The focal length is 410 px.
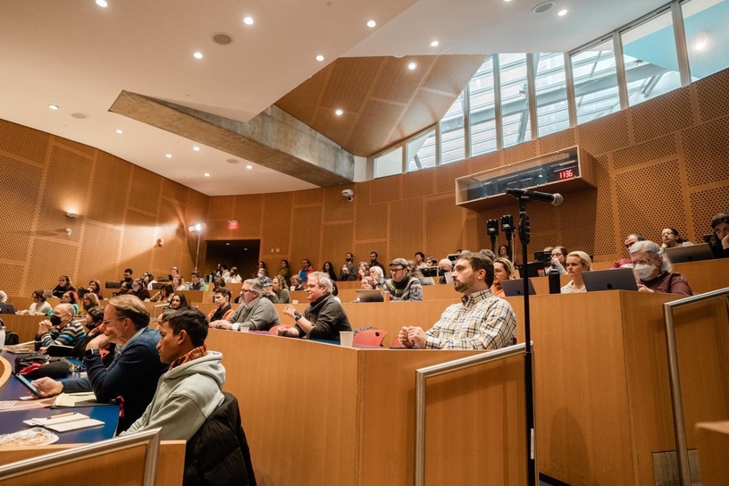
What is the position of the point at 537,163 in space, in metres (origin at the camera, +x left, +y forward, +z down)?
(-2.82, 6.76, -1.31)

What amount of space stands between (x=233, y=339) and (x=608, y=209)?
597cm

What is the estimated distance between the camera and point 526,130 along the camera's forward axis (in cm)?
767

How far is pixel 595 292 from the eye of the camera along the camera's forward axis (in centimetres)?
228

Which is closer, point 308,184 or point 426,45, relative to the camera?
point 426,45

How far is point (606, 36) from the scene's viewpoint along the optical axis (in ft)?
22.0

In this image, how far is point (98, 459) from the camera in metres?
1.18

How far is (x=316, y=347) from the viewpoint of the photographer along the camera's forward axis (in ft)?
6.53

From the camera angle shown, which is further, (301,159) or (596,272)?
(301,159)

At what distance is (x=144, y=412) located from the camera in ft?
6.16

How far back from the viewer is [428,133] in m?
9.45

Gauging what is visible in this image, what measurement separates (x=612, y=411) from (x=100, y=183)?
402 inches

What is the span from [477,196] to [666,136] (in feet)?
9.29

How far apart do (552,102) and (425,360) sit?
23.2ft

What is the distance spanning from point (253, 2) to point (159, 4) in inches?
41.7

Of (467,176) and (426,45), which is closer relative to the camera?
(426,45)

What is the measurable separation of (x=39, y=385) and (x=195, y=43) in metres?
4.63

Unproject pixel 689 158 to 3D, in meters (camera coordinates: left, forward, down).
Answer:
(-4.41, 5.67, -1.15)

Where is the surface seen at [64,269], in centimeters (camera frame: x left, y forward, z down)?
(622, 840, 54)

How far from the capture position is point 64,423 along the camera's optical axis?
1.68 metres

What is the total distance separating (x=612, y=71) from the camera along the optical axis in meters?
6.64

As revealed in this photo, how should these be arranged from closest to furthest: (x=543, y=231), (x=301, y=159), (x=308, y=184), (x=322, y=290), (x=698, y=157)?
(x=322, y=290) → (x=698, y=157) → (x=543, y=231) → (x=301, y=159) → (x=308, y=184)

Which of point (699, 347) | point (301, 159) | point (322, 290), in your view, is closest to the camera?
point (699, 347)
